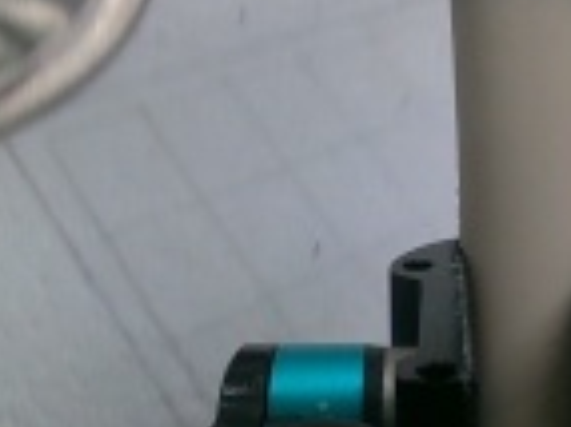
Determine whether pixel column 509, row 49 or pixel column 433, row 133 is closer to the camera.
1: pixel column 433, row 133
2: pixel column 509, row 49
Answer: 2: pixel column 509, row 49
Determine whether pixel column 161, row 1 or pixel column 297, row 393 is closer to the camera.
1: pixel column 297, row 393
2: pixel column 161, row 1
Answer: 1: pixel column 297, row 393
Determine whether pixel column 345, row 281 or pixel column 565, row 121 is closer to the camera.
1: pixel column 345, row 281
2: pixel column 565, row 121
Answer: 2: pixel column 565, row 121
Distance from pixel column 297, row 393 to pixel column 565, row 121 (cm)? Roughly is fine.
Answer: 4 cm
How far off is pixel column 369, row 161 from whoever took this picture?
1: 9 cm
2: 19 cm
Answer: 2: 19 cm
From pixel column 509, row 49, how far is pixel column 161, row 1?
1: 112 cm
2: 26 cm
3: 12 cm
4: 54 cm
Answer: 3: 12 cm
